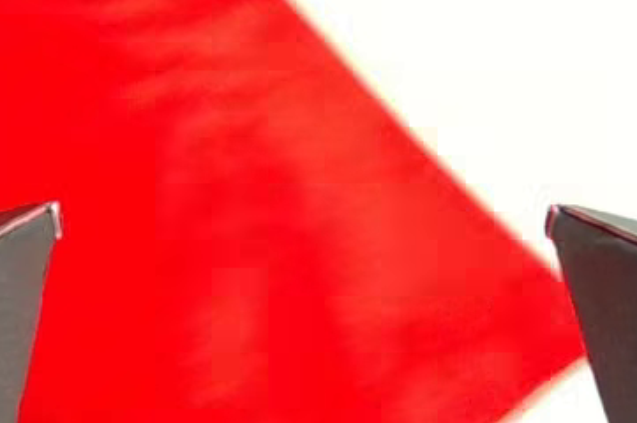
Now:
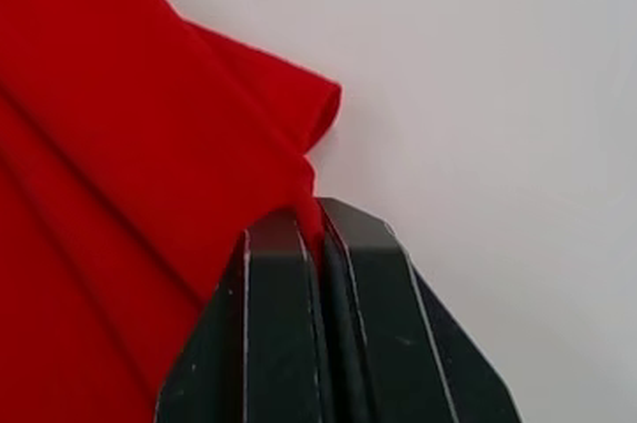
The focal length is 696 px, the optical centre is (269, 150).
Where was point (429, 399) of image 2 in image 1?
on the gripper
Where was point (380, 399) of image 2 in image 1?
on the gripper
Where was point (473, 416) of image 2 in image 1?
on the gripper
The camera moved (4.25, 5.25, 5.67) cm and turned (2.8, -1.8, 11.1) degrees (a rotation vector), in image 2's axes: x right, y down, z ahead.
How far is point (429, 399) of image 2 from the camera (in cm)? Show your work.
In image 1: it moves with the camera, so can't triangulate
Depth by eye: about 6.0 cm
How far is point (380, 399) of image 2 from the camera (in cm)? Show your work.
In image 1: it moves with the camera, so can't triangulate
Depth by eye: about 5.9 cm
